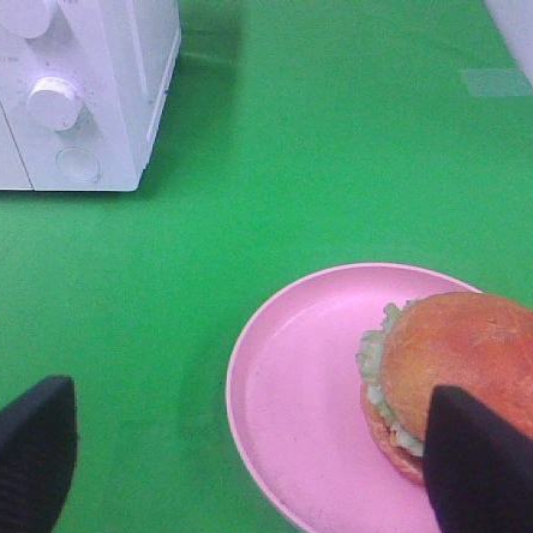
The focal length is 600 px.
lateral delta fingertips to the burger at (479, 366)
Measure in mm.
107 mm right, more or less.
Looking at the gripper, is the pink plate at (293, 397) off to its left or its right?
It's right for the pink plate at (293, 397).
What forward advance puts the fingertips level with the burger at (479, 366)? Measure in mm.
About 145 mm along the axis.
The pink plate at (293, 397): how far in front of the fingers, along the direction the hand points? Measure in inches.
9.1 in or so.
